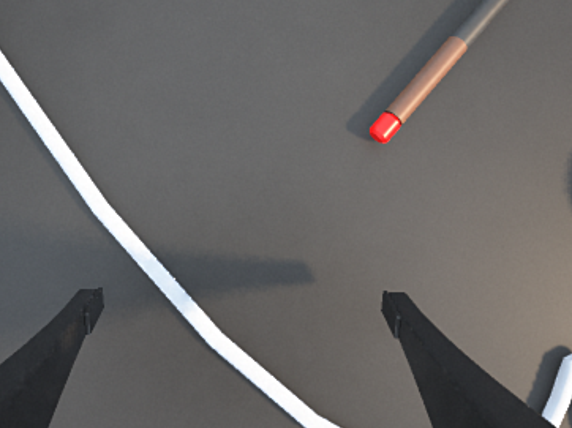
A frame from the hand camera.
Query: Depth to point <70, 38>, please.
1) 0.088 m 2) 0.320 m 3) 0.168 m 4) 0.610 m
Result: 3
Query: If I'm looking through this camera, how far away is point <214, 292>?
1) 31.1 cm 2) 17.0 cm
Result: 2
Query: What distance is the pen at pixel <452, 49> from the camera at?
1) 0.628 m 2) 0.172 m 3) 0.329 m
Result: 2
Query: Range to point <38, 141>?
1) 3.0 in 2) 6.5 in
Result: 2
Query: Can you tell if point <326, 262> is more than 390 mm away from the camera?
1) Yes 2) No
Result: 2
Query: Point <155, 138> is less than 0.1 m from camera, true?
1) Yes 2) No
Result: 2
